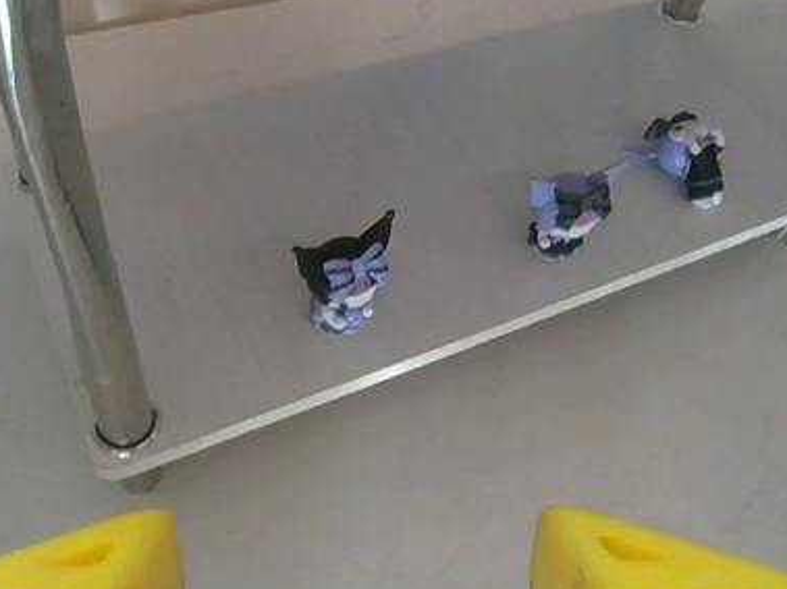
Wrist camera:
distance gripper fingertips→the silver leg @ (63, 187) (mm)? 159mm.
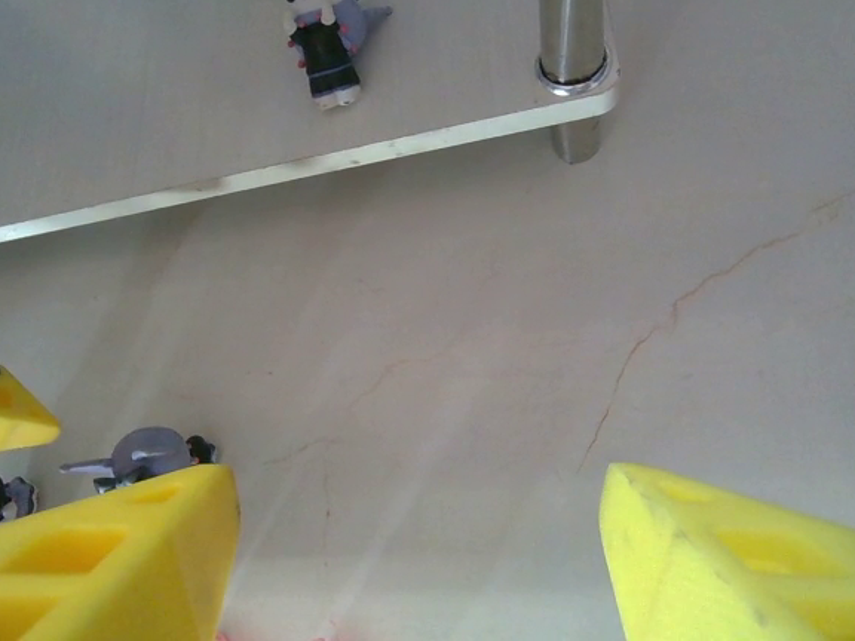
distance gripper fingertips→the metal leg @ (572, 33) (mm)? 190mm.
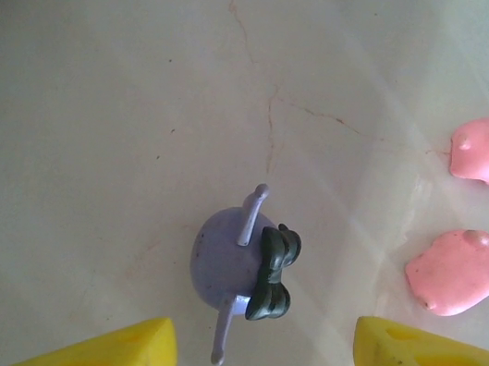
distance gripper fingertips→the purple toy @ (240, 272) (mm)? 27mm.
